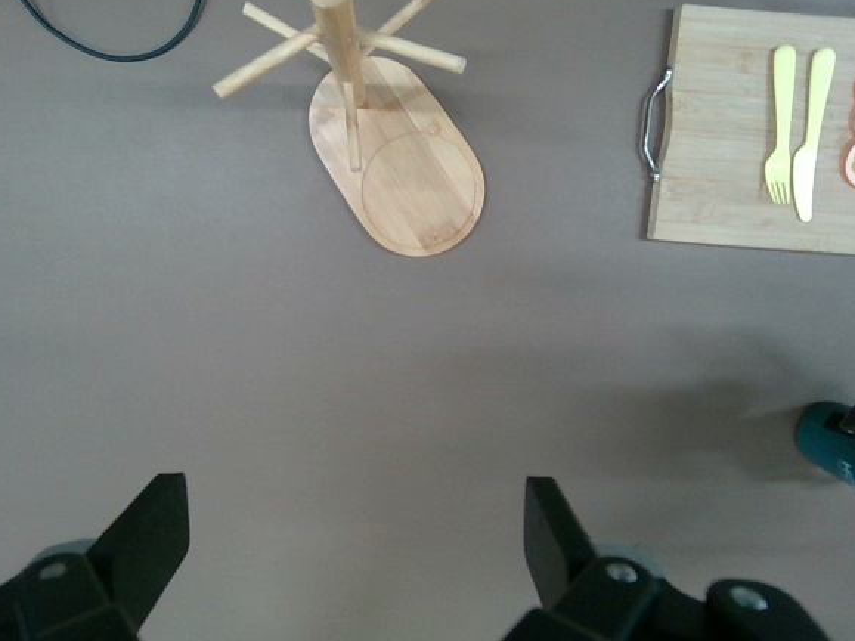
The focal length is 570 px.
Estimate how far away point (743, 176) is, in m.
0.596
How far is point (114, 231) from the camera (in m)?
0.604
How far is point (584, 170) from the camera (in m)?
0.608
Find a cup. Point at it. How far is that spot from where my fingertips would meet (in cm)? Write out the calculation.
Where the fingertips would meet: at (355, 509), depth ≈ 16.4 cm
Cup: at (833, 437), depth ≈ 59.4 cm
Ahead = object depth - fingertip depth = 59.4 - 16.4 = 43.0 cm
Right of the fingertips ≈ 47.3 cm
Down from the fingertips ≈ 8.9 cm
Distance = sqrt(ahead^2 + right^2 + down^2) = sqrt(43.0^2 + 47.3^2 + 8.9^2) = 64.5 cm
